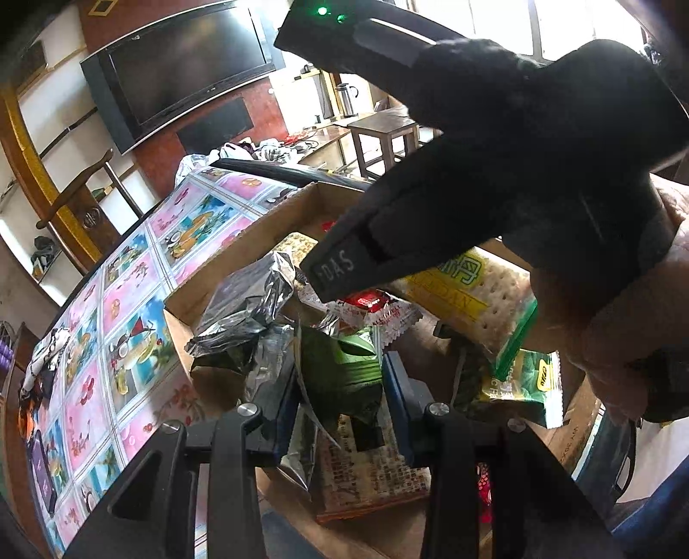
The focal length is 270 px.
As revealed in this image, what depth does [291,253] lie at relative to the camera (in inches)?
8.79

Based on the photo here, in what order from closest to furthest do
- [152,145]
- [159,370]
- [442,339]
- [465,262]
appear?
[465,262] < [442,339] < [159,370] < [152,145]

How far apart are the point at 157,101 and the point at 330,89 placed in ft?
4.791

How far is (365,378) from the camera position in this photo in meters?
0.105

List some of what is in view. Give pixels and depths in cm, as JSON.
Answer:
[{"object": "dark green packet", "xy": [344, 369], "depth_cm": 10.2}]

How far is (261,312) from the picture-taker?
5.73 inches

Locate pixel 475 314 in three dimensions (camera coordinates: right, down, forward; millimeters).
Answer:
(67, 13, 122)

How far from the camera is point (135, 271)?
1.136ft

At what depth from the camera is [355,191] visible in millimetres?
240

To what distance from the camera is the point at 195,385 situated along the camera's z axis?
148mm

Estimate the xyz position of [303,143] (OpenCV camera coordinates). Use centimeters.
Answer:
(-26.9, -98.2, 157.9)

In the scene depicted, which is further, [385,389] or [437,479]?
[385,389]

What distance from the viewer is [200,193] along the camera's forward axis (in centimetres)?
42.7

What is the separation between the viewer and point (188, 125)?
118.5 centimetres

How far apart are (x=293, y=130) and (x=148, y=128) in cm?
118.7

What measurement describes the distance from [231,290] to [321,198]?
158mm

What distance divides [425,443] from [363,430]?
0.064 m

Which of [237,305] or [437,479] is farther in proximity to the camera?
[237,305]
